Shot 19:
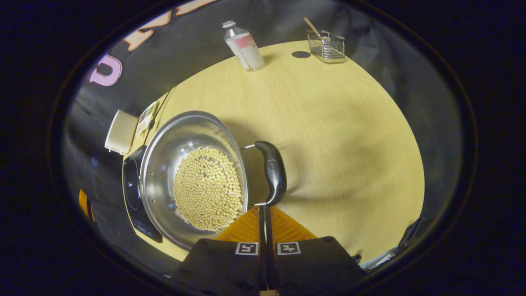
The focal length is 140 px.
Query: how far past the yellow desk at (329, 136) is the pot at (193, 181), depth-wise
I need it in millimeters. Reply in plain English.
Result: From the viewpoint, the pot at (193, 181) is farther than the yellow desk at (329, 136) by approximately 48 millimeters.
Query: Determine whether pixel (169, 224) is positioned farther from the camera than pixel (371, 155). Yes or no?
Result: Yes
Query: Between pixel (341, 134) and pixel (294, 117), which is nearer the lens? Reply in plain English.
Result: Of pixel (294, 117) and pixel (341, 134), the one in front from the camera's view is pixel (341, 134).
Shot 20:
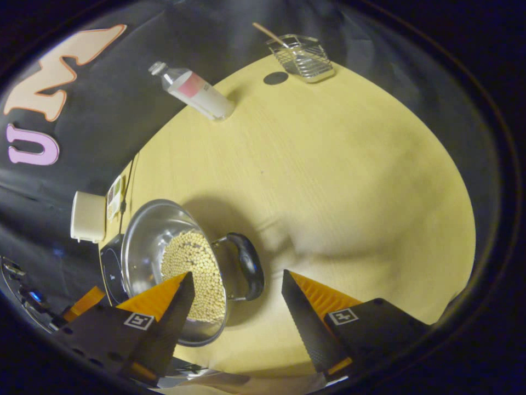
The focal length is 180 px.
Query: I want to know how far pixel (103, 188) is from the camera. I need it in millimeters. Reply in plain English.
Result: Pixel (103, 188) sits 590 millimeters from the camera.
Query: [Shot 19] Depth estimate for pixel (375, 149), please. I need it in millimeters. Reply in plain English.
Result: Pixel (375, 149) lies at roughly 168 millimeters from the camera.
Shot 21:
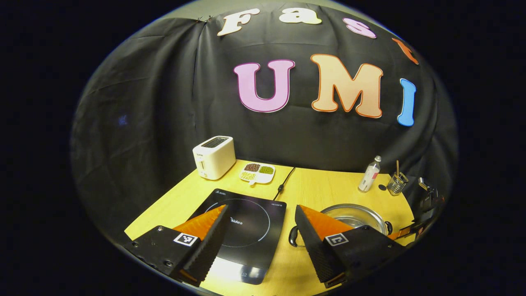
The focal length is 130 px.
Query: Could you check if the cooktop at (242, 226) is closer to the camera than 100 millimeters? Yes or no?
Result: No
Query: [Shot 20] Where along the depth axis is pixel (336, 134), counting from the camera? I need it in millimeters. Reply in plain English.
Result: The photo places pixel (336, 134) at a depth of 226 millimeters.
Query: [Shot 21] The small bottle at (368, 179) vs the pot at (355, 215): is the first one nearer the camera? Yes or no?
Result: No
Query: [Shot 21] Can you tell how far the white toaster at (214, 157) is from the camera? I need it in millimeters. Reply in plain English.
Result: From where the picture was taken, the white toaster at (214, 157) is about 528 millimeters away.
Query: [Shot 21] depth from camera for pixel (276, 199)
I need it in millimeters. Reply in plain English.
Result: As far as I can tell, pixel (276, 199) is 462 millimeters from the camera.
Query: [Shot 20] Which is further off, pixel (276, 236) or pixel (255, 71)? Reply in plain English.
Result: Looking at pixel (276, 236) and pixel (255, 71), the one further back is pixel (255, 71).
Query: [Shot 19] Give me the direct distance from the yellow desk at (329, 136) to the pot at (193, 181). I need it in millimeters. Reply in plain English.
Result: As the crow flies, the yellow desk at (329, 136) to the pot at (193, 181) is 285 millimeters.
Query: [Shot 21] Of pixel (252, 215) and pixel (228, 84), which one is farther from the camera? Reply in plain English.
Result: Measured from the camera, the farther of pixel (228, 84) and pixel (252, 215) is pixel (228, 84).
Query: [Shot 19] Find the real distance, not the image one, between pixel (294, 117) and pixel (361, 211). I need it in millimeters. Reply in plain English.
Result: Going straight from pixel (294, 117) to pixel (361, 211) covers 225 millimeters.
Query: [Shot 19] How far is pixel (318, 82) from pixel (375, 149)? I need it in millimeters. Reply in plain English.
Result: The distance from pixel (318, 82) to pixel (375, 149) is 199 millimeters.
